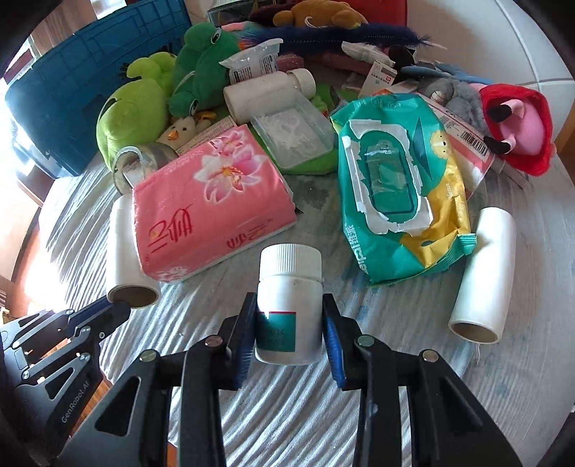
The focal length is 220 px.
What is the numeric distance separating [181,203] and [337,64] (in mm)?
347

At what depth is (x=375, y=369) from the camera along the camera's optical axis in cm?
6.0

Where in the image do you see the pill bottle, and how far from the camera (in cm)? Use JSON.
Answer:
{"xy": [289, 305], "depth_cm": 9.7}

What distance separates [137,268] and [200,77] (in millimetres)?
222

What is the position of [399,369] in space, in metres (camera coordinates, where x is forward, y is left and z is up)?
(0.065, -0.042, -0.047)

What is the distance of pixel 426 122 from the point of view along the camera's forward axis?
129 mm

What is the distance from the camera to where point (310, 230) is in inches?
6.89

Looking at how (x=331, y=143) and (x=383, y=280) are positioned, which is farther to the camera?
(x=331, y=143)

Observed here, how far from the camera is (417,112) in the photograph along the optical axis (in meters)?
0.13

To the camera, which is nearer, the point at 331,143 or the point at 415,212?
the point at 415,212

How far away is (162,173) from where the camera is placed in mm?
150

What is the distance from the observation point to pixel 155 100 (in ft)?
0.62

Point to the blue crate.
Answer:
[90,75]

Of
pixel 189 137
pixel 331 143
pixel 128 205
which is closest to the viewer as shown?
pixel 128 205

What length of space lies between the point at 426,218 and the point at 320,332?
11.1 centimetres

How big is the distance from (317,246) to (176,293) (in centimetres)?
12.4

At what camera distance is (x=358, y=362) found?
6.9 centimetres

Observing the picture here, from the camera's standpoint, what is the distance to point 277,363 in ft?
0.31

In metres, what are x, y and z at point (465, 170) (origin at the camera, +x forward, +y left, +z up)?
(0.132, -0.149, 0.061)
